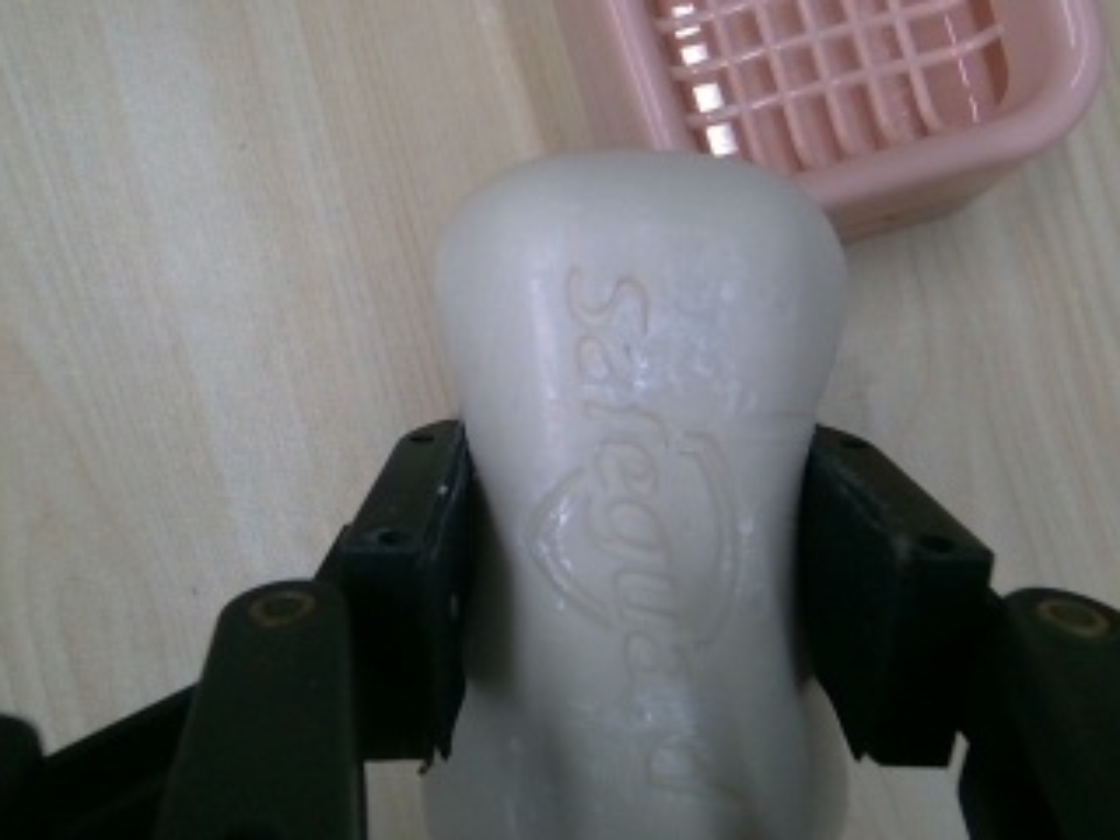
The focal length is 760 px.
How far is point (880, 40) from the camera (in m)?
0.15
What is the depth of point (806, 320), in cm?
7.7
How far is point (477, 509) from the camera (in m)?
0.08
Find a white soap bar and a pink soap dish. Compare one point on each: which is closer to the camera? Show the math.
White soap bar: pixel (642, 278), depth ≈ 7.3 cm
Pink soap dish: pixel (890, 96), depth ≈ 14.5 cm
Comparison: 7.3 < 14.5
Answer: white soap bar
